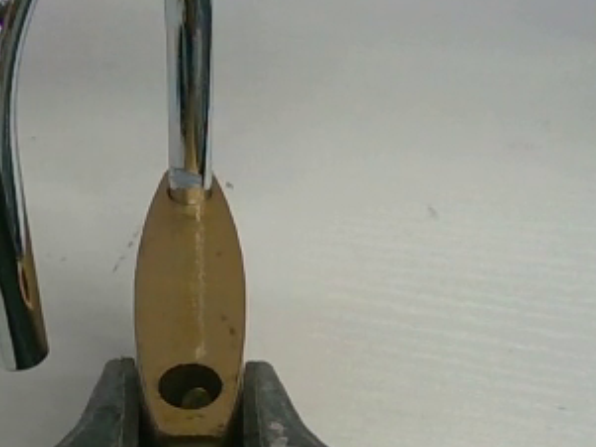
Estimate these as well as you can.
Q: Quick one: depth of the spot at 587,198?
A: 0.215 meters
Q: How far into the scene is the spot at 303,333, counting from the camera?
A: 0.188 meters
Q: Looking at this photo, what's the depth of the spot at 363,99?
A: 0.228 meters
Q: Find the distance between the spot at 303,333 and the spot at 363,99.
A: 0.076 meters
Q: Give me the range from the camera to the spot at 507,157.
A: 0.220 meters
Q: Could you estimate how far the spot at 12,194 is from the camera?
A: 0.090 meters
